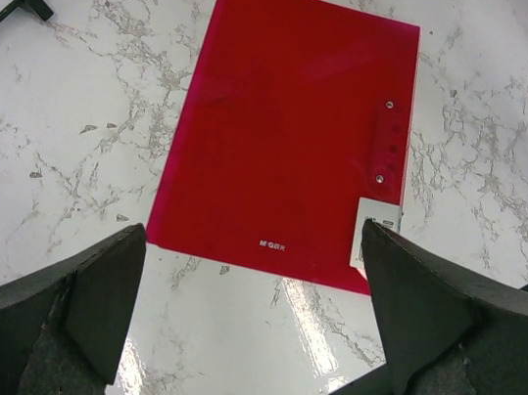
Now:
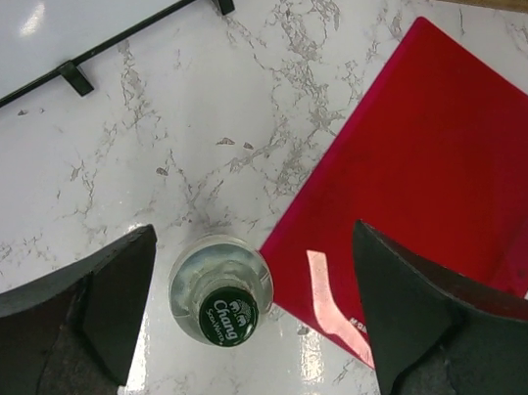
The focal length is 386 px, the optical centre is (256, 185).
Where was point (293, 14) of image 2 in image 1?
[112, 3]
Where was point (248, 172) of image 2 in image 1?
[119, 148]
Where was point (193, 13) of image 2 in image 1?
[17, 29]
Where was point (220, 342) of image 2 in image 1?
moved
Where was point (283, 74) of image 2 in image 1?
[122, 55]
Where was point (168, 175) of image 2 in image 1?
[42, 176]
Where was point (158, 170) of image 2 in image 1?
[31, 175]
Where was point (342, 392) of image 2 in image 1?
[282, 311]
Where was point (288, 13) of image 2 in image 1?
[107, 4]
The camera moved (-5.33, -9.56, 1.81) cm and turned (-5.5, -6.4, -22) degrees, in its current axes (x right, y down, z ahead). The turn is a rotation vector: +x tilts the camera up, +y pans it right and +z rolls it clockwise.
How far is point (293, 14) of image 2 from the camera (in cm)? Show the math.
Match in image 1: (112, 3)
Lens distortion: small
Corrected for the turn = (112, 3) rotated by (5.5, 6.4, 22) degrees = (239, -73)
Shift in y = -73 − 14 = -87 px
Pixels from centre = -73 − 185 = -258 px
Depth = (focal length × move down − pixels from centre × move ahead) ÷ shift = (386 × (-9.56) − (-258) × 1.81) ÷ (-87) = (-3690.16 − (-466.98)) ÷ (-87) = -3223.18 ÷ (-87) = 37.0 cm
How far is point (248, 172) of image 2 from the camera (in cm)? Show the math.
Match in image 1: (119, 148)
Lens distortion: small
Corrected for the turn = (119, 148) rotated by (5.5, 6.4, 22) degrees = (193, 72)
Shift in y = 72 − 172 = -100 px
Pixels from centre = 72 − 185 = -113 px
Depth = (focal length × move down − pixels from centre × move ahead) ÷ shift = (386 × (-9.56) − (-113) × 1.81) ÷ (-100) = (-3690.16 − (-204.53)) ÷ (-100) = -3485.63 ÷ (-100) = 34.9 cm
